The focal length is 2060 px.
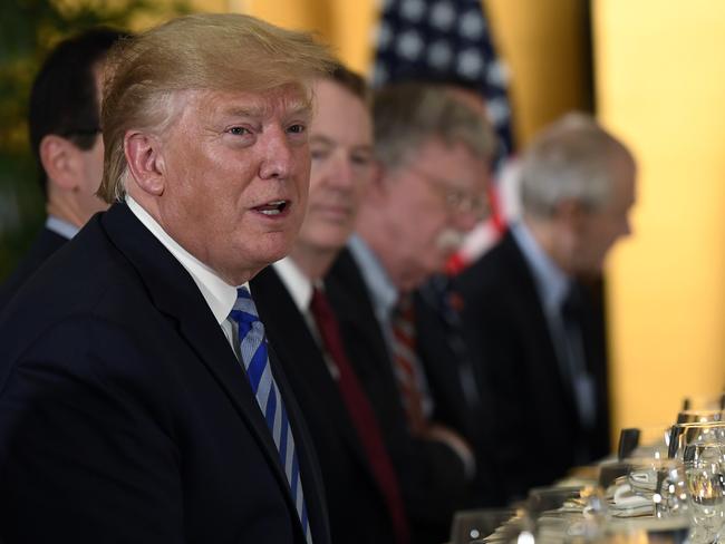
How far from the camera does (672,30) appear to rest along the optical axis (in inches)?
475

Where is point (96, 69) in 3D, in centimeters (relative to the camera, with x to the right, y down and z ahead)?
(-62, -47, 482)

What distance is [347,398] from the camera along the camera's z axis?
210 inches

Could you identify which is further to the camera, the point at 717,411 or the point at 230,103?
the point at 717,411

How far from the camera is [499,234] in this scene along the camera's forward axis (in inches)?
478

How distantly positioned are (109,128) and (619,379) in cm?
912

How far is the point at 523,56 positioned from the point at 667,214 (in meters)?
1.35

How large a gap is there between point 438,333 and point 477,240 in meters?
4.75

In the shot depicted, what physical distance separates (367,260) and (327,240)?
130cm

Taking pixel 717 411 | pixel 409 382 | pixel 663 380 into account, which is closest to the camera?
pixel 717 411

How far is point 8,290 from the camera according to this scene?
437 cm

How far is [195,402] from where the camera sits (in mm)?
3076

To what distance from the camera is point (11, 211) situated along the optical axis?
7.80m

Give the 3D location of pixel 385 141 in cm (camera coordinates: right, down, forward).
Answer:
(8, -46, 718)

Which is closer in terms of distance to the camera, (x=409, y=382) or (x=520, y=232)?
(x=409, y=382)

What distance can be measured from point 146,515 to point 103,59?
213 centimetres

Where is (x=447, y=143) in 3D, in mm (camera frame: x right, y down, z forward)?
(299, -451, 7191)

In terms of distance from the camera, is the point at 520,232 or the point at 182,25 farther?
the point at 520,232

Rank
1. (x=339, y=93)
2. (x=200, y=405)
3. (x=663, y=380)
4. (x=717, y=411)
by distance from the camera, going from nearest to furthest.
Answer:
(x=200, y=405) → (x=717, y=411) → (x=339, y=93) → (x=663, y=380)

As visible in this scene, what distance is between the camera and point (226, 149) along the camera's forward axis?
11.0ft

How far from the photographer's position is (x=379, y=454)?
523 centimetres

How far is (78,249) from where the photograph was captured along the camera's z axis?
3233mm

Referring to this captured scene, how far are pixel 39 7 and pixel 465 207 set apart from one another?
6.33ft
